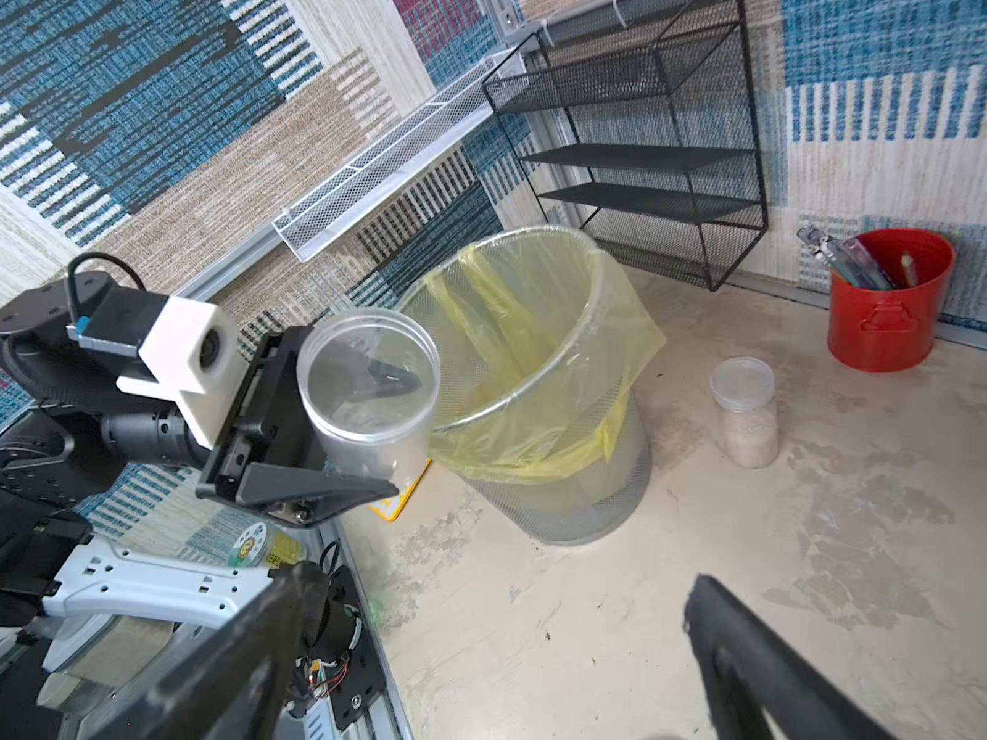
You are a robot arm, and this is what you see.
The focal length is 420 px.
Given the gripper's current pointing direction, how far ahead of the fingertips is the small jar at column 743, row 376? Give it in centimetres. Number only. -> 30.8
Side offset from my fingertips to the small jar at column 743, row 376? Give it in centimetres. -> right: 24.5
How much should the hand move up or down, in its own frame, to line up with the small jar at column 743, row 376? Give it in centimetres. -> down: 10.7
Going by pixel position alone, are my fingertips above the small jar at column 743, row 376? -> no
